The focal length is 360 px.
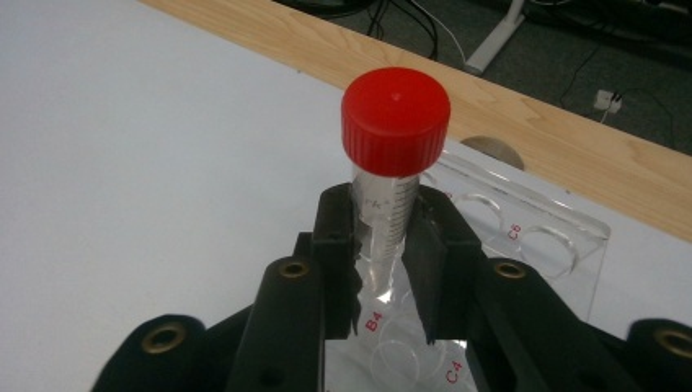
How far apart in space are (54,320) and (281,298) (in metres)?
0.17

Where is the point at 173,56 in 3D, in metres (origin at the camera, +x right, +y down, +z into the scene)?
(-0.137, -0.111, 0.283)

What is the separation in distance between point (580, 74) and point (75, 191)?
4.935 ft

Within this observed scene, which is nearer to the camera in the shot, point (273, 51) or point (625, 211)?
point (625, 211)

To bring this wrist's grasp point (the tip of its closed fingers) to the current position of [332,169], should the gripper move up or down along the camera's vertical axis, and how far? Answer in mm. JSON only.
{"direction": "up", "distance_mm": 23}

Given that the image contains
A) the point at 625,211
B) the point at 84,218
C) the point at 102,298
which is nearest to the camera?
the point at 102,298

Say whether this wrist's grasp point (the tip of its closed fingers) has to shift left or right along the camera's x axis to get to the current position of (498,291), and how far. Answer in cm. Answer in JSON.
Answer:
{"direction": "right", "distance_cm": 1.9}

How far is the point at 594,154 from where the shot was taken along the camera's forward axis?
0.25 metres

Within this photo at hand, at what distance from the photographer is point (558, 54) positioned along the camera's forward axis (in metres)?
1.31

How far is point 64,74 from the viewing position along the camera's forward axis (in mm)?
270

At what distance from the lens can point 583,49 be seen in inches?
52.48

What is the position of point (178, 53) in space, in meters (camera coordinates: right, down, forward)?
(-0.135, -0.115, 0.285)

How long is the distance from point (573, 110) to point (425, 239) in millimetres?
1325

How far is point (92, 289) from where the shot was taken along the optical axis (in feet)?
0.58

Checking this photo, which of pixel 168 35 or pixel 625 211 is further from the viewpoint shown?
pixel 168 35

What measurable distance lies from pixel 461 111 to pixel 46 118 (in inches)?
11.71

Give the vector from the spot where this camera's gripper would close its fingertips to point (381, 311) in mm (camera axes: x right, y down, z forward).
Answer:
(6, 43, 40)

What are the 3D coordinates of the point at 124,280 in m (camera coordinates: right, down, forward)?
(-0.112, 0.043, 0.179)

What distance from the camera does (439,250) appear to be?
0.07m

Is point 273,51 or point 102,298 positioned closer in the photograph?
point 102,298

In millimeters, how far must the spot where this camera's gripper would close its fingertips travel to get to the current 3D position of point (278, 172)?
119

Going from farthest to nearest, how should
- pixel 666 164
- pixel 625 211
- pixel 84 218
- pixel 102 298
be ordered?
pixel 666 164 → pixel 625 211 → pixel 84 218 → pixel 102 298

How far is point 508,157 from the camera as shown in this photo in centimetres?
24.4

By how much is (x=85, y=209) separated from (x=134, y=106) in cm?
8.5

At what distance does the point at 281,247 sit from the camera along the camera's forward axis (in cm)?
18.9

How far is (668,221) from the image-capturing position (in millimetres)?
221

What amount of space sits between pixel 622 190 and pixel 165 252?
286 millimetres
